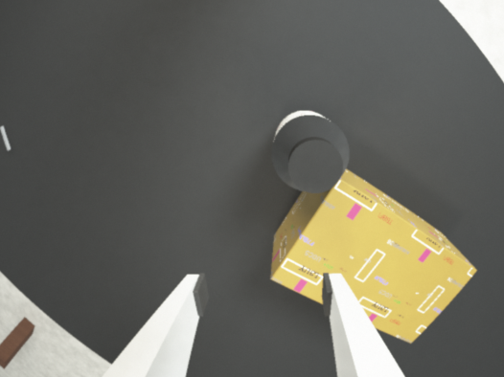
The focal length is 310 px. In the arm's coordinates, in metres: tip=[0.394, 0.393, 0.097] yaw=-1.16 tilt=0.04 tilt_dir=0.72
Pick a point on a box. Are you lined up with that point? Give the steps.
Box: pixel (370, 255)
Spot straight below the gripper: (276, 182)
Error right in the image ≈ 0.074 m
Error up in the image ≈ -0.035 m
Image right, in the arm's axes = (cos(yaw), sin(yaw)) = (cos(-1.16), sin(-1.16)) = (0.399, -0.917)
Image up, in the arm's axes = (-sin(yaw), cos(yaw)) = (0.917, 0.399)
Move = error right × image right + error up × image up = 0.074 × (0.399, -0.917) + (-0.035) × (0.917, 0.399) = (-0.003, -0.082) m
Goal = tip + move = (0.394, 0.393) + (-0.003, -0.082) = (0.391, 0.311) m
Distance to move = √((-0.003)² + (-0.082)²) = 0.082 m
Lined up (within 0.02 m)? 0.082 ≥ 0.02, so no
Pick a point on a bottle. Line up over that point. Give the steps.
Bottle: pixel (310, 154)
Spot straight below the gripper: (276, 182)
Error right in the image ≈ 0.024 m
Error up in the image ≈ 0.050 m
Image right, in the arm's axes = (cos(yaw), sin(yaw)) = (cos(-1.16), sin(-1.16)) = (0.399, -0.917)
Image up, in the arm's axes = (-sin(yaw), cos(yaw)) = (0.917, 0.399)
Move = error right × image right + error up × image up = 0.024 × (0.399, -0.917) + 0.050 × (0.917, 0.399) = (0.055, -0.002) m
Goal = tip + move = (0.394, 0.393) + (0.055, -0.002) = (0.449, 0.391) m
Distance to move = √(0.055² + (-0.002)²) = 0.055 m
Already lined up (within 0.02 m)? 0.055 ≥ 0.02, so no
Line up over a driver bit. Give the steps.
Driver bit: pixel (5, 138)
Spot straight below the gripper: (276, 182)
Error right in the image ≈ -0.334 m
Error up in the image ≈ 0.075 m
Image right, in the arm's axes = (cos(yaw), sin(yaw)) = (cos(-1.16), sin(-1.16)) = (0.399, -0.917)
Image up, in the arm's axes = (-sin(yaw), cos(yaw)) = (0.917, 0.399)
Move = error right × image right + error up × image up = -0.334 × (0.399, -0.917) + 0.075 × (0.917, 0.399) = (-0.064, 0.336) m
Goal = tip + move = (0.394, 0.393) + (-0.064, 0.336) = (0.330, 0.729) m
Distance to move = √((-0.064)² + 0.336²) = 0.342 m
Already lined up (within 0.02 m)? 0.342 ≥ 0.02, so no
